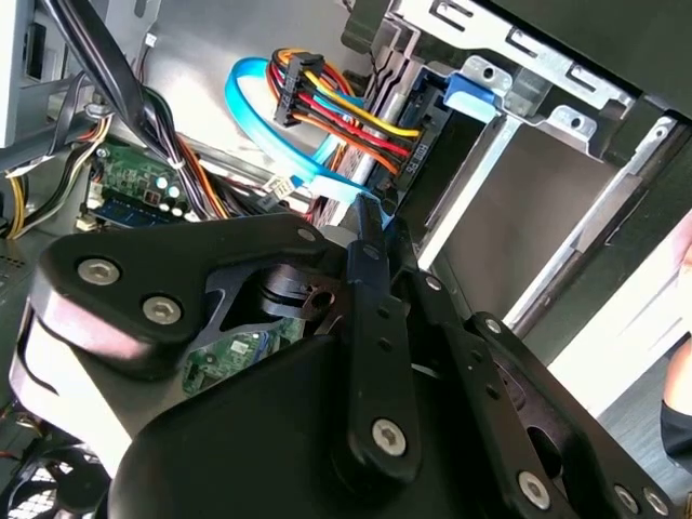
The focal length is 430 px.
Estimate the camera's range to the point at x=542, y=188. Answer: Somewhere near 0.218 m.
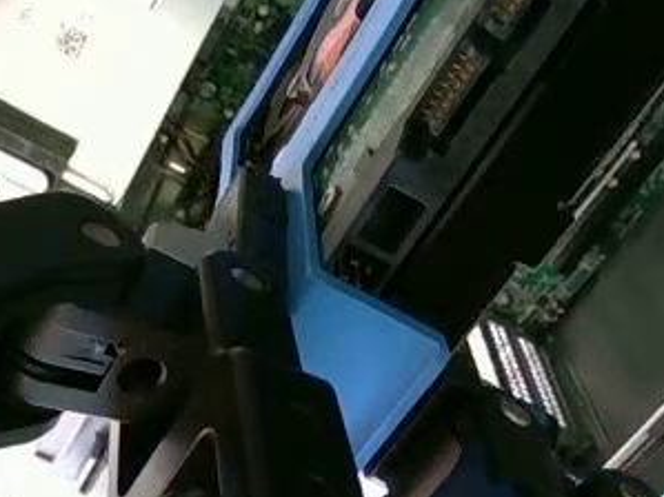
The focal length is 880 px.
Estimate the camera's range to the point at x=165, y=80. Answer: Somewhere near 0.313 m.
